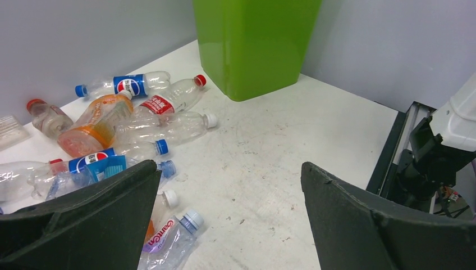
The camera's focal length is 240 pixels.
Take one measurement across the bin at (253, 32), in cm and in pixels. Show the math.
Actual size ≈ 29.4 cm
Edge pixels: (199, 50), (305, 50)
Size in the image = 305 - 199 = 106 px
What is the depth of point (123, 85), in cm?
60.2
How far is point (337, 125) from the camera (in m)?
0.603
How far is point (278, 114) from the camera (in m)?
0.623
